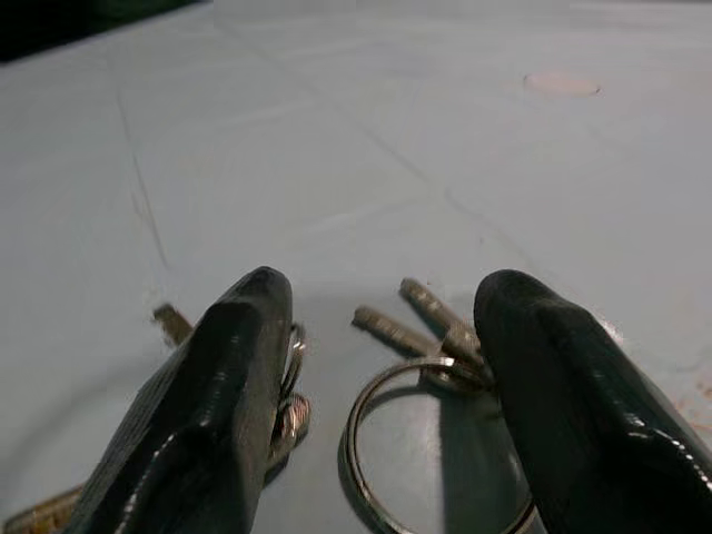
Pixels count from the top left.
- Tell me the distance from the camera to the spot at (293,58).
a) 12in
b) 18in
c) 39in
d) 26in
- a) 12in
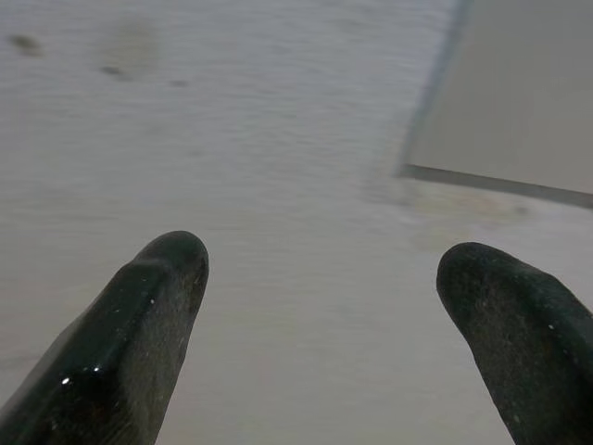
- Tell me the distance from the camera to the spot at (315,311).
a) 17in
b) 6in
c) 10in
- c) 10in
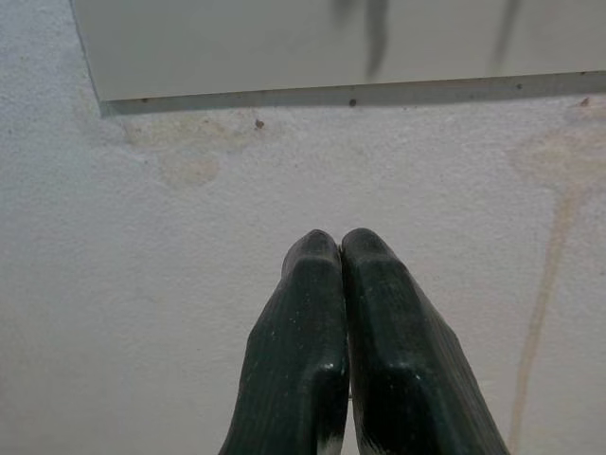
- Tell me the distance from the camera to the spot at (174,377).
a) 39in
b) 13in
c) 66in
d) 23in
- b) 13in
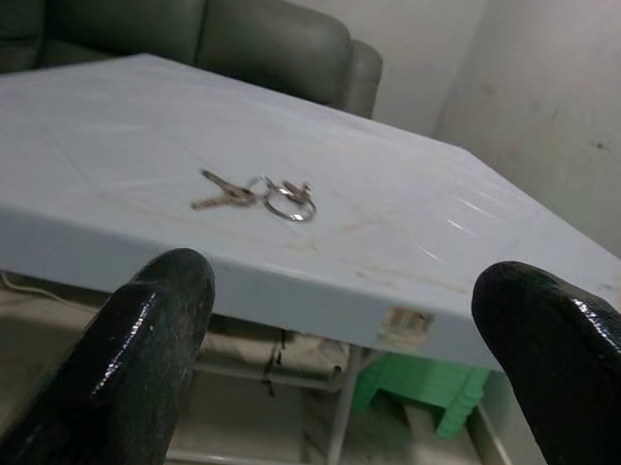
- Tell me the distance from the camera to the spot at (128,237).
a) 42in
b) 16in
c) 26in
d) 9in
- d) 9in
